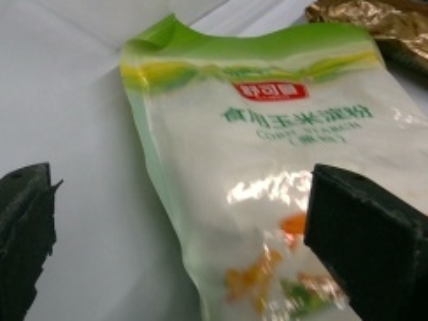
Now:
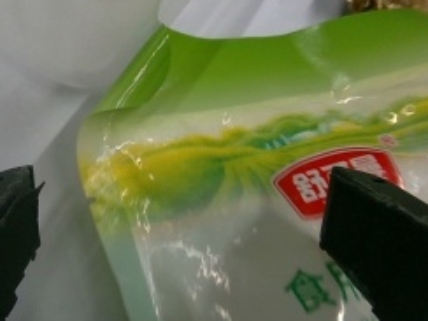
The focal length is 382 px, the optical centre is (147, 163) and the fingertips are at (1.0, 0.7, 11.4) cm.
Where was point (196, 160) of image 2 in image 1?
[183, 68]
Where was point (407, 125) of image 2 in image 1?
[321, 71]
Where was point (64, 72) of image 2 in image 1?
[119, 37]
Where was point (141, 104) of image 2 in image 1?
[159, 52]
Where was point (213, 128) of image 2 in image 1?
[198, 63]
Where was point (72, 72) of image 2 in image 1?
[123, 36]
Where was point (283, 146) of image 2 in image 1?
[237, 75]
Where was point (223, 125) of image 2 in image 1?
[205, 64]
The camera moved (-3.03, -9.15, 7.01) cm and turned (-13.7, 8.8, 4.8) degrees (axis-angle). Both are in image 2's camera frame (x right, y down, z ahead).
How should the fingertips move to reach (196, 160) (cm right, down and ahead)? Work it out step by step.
Same point in image 1: (183, 68)
Lens distortion: small
Corrected for the turn = (183, 68) rotated by (13.7, -8.8, -4.8) degrees = (112, -38)
Disparity in y = -38 - 160 = -198 px
Pixels from centre = -38 - 163 = -201 px
Depth = (focal length * move down - pixels from centre * move ahead) / disparity = (382 * (-9.15) - (-201) * 7.01) / (-198) = (-3495.3 - (-1409.01)) / (-198) = -2086.29 / (-198) = 10.5 cm
Right of the camera = (x - centre x) * depth / focal length = (196 - 147) * 10.5 / 382 = 1.3 cm
Down from the camera = (y - centre y) * depth / focal length = (160 - 163) * 10.5 / 382 = -0.1 cm
Offset = (right, down, depth) - fingertips = (1.3, -0.1, 10.5) - (1.0, 0.7, 11.4) = (0.3, -0.8, -0.9) cm
Between the fingers? maybe
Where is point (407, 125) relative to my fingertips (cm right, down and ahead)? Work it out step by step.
Same point in image 1: (321, 71)
Lens distortion: small
Corrected for the turn = (321, 71) rotated by (13.7, -8.8, -4.8) degrees = (254, -38)
Disparity in y = -38 - 125 = -163 px
Pixels from centre = -38 - 163 = -201 px
Depth = (focal length * move down - pixels from centre * move ahead) / disparity = (382 * (-9.15) - (-201) * 7.01) / (-163) = (-3495.3 - (-1409.01)) / (-163) = -2086.29 / (-163) = 12.8 cm
Right of the camera = (x - centre x) * depth / focal length = (407 - 147) * 12.8 / 382 = 8.7 cm
Down from the camera = (y - centre y) * depth / focal length = (125 - 163) * 12.8 / 382 = -1.3 cm
Offset = (right, down, depth) - fingertips = (8.7, -1.3, 12.8) - (1.0, 0.7, 11.4) = (7.7, -2.0, 1.4) cm
Between the fingers? no
